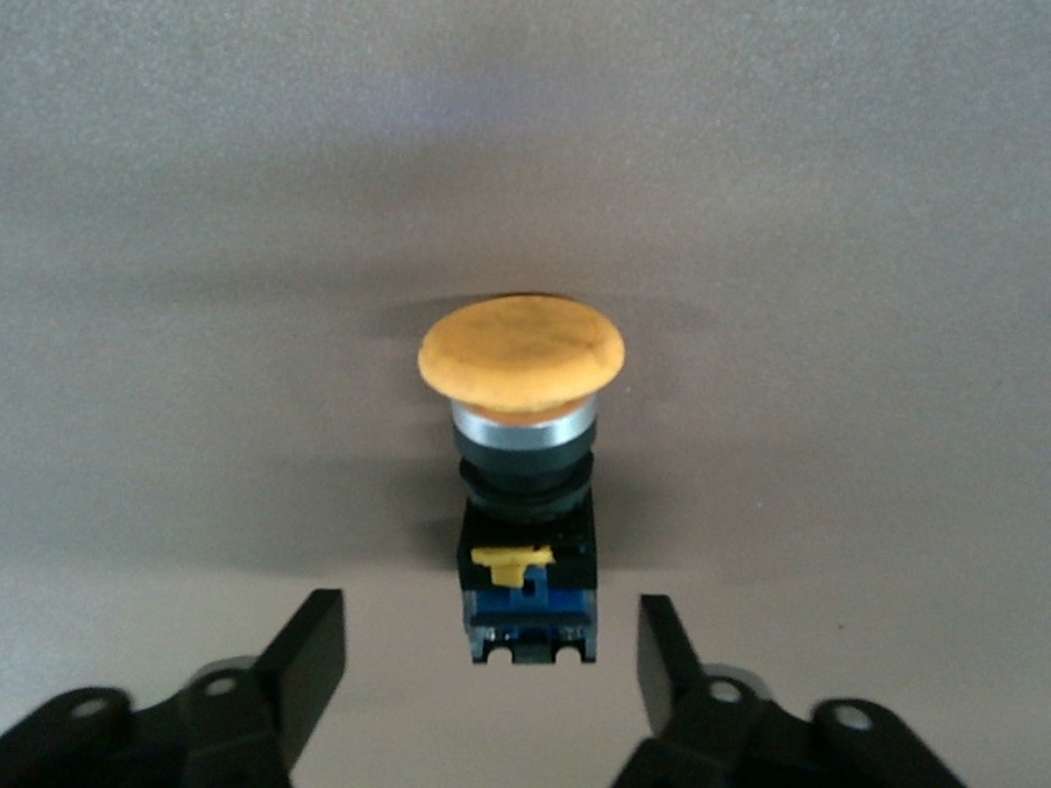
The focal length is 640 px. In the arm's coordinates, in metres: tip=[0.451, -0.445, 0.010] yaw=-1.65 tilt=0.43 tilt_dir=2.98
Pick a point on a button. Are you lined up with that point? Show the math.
Button: pixel (523, 478)
Going straight down, the gripper lands at: (496, 589)
Error right in the picture ≈ 0.011 m
Error up in the picture ≈ 0.065 m
Picture right, in the arm's axes = (cos(yaw), sin(yaw)) = (cos(-1.65), sin(-1.65)) = (-0.079, -0.997)
Picture up, in the arm's axes = (-sin(yaw), cos(yaw)) = (0.997, -0.079)
Move = error right × picture right + error up × picture up = 0.011 × (-0.079, -0.997) + 0.065 × (0.997, -0.079) = (0.064, -0.016) m
New position = tip + move = (0.451, -0.445) + (0.064, -0.016) = (0.515, -0.461) m
Length of the move = √(0.064² + (-0.016)²) = 0.066 m
Lined up (within 0.02 m)? 0.066 ≥ 0.02, so no
